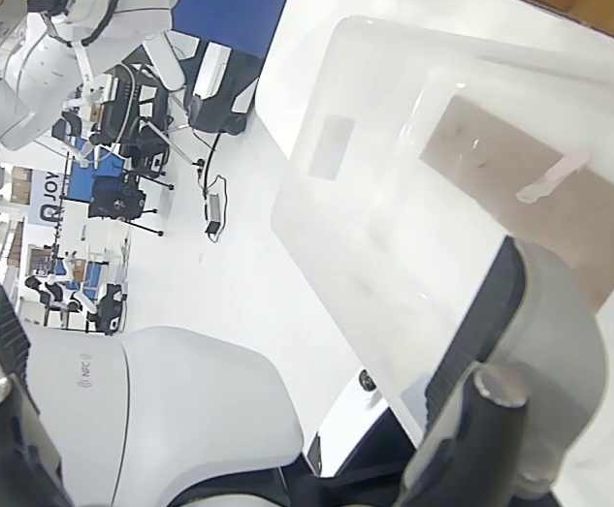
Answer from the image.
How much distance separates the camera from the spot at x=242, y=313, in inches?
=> 93.9
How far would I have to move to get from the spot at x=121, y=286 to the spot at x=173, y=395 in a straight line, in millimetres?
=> 4036
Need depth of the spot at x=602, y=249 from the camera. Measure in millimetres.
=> 289
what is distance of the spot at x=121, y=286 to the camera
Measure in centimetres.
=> 417.1
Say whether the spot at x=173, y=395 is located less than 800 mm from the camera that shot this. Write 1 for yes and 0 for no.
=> 1
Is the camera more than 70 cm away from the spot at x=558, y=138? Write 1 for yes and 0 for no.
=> 0
